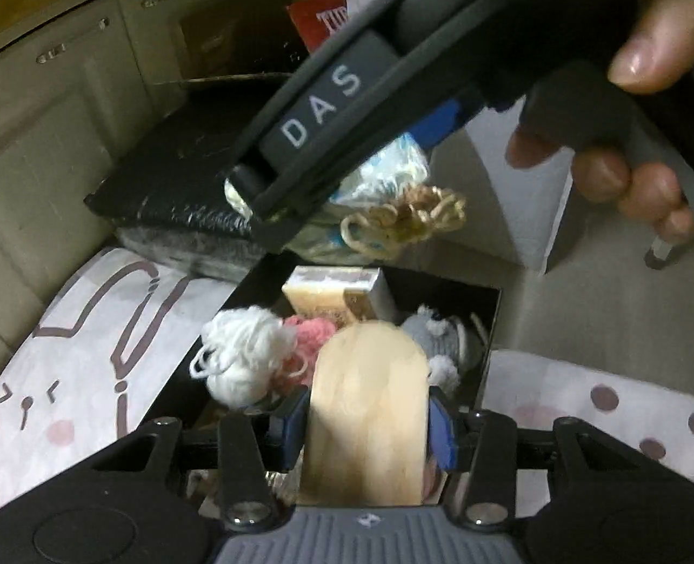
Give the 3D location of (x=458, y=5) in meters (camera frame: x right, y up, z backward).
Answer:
(0.020, 0.053, -0.062)

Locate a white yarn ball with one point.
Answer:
(245, 350)

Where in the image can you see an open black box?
(488, 320)

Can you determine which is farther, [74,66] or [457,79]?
[74,66]

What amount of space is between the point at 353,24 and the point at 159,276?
395 mm

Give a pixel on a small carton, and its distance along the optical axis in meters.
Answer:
(337, 291), 0.272 meters

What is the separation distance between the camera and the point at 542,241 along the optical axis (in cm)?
52.0

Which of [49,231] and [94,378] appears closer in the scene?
[94,378]

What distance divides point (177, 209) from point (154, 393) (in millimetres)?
167

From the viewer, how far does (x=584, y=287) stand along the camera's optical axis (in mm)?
541

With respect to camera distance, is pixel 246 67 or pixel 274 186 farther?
pixel 246 67

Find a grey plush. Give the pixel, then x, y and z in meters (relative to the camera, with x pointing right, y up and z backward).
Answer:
(439, 334), at (0.058, -0.033, -0.245)

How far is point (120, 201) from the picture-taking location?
379 millimetres

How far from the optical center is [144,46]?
0.421 meters

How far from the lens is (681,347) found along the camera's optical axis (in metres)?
0.452

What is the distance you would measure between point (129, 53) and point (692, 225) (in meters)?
0.575

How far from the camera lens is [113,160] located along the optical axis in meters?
0.445

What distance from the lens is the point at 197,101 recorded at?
0.501 meters

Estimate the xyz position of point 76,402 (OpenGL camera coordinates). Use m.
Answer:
(-0.255, -0.108, -0.303)

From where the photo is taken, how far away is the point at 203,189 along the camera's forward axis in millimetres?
356
